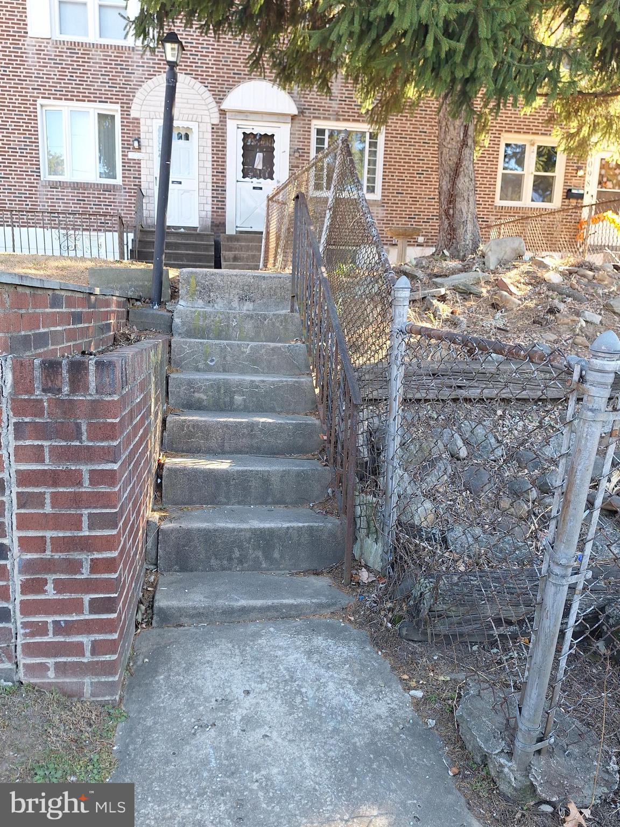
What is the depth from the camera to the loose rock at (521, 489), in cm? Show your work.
Edges: (507, 484), (536, 494)
Real span across the line of sight ≈ 23.4 cm
Apparent span = √((536 - 507)² + (494 - 484)²) = 31 px
Focal length ≈ 580 px
Depth = focal length × real span / apparent span = 580 × 23.4 / 31 = 437.8 cm
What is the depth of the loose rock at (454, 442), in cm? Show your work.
Edges: (446, 428), (463, 460)
Real span across the line of sight ≈ 27.3 cm
Apparent span = √((463 - 446)² + (460 - 428)²) = 36 px
Depth = focal length × real span / apparent span = 580 × 27.3 / 36 = 439.8 cm
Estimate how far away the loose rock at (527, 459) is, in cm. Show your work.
Edges: (515, 453), (540, 467)
Real span across the line of sight ≈ 22.2 cm
Apparent span = √((540 - 515)² + (467 - 453)²) = 29 px
Depth = focal length × real span / apparent span = 580 × 22.2 / 29 = 444.0 cm
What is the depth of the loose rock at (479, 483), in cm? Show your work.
Edges: (463, 481), (491, 481)
Real span across the line of sight ≈ 21.1 cm
Apparent span = 491 - 463 = 28 px
Depth = focal length × real span / apparent span = 580 × 21.1 / 28 = 437.1 cm
